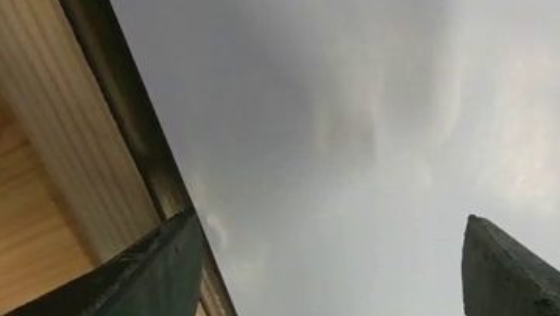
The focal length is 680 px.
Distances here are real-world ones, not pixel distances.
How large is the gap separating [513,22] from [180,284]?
106 millimetres

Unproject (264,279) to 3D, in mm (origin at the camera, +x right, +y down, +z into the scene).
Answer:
(-4, 35, 196)

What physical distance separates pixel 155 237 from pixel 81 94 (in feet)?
0.10

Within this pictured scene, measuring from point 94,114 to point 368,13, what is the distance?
6.5cm

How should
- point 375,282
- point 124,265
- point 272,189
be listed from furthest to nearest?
point 375,282, point 272,189, point 124,265

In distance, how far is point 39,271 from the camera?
0.17 metres

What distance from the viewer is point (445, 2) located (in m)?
0.16

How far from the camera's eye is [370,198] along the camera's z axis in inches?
7.52

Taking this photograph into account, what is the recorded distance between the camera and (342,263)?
204mm

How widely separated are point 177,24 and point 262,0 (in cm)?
1.9

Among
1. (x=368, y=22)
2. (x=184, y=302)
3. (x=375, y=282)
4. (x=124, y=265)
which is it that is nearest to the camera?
(x=124, y=265)

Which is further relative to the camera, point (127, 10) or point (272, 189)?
point (272, 189)

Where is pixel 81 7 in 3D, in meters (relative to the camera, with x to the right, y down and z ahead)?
(-0.038, -0.029, 0.132)

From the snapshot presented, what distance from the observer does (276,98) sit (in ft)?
0.53

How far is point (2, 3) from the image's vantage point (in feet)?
0.36

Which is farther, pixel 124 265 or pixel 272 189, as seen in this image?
pixel 272 189

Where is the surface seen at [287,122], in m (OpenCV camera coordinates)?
(0.002, -0.009, 0.165)

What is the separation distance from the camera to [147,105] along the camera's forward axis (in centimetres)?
15.0

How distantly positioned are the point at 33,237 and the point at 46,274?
1.3 centimetres

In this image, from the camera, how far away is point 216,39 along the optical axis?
146mm

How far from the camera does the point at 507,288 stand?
109mm

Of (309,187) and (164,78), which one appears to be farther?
(309,187)

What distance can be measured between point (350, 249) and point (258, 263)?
0.094 ft
